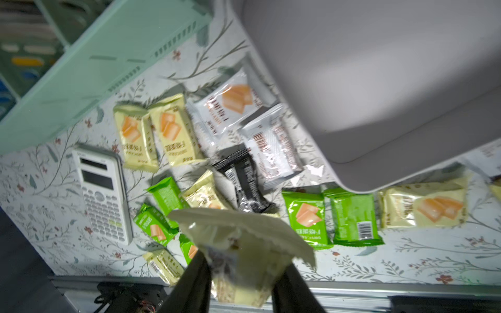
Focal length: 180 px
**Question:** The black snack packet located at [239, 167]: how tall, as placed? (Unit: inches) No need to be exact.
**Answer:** 1 inch

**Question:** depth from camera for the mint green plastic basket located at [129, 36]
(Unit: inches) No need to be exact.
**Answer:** 5 inches

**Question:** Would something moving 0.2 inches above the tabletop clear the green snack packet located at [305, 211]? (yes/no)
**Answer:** no

